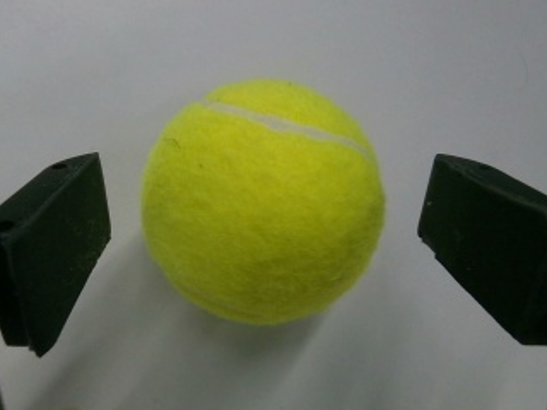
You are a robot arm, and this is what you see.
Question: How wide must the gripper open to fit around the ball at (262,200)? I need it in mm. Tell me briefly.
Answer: In reality, the ball at (262,200) is 58 mm wide.

